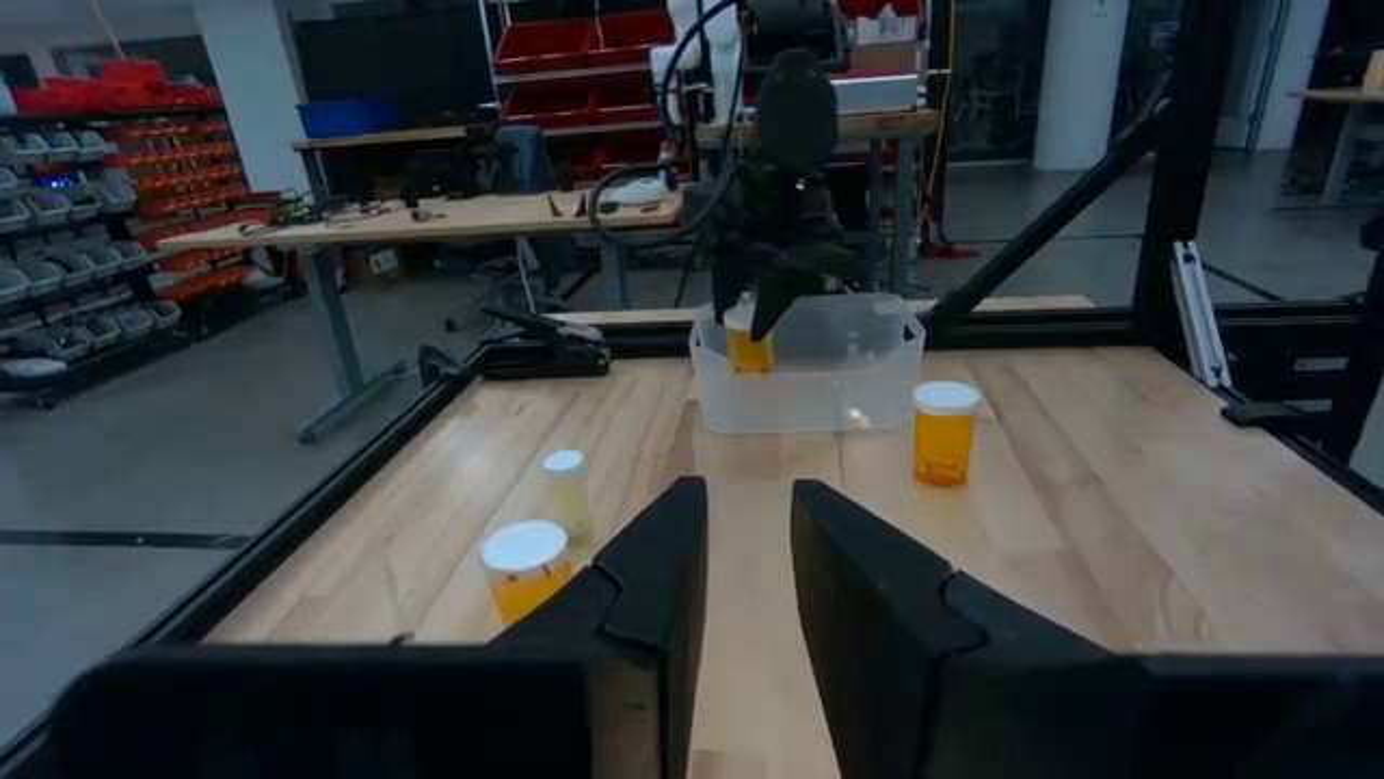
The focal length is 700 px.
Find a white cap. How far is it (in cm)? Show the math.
Location: (943, 399)
Opposite edges: (913, 398), (980, 398)
Span in the image = 980 − 913 = 67 px
Actual span ≈ 4.6 cm
Distance from the camera = focal length × actual span ÷ span in the image = 700 × 4.6 ÷ 67 = 48.1 cm
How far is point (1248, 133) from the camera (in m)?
4.830
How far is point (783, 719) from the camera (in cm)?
33.1
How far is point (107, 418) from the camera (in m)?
2.981
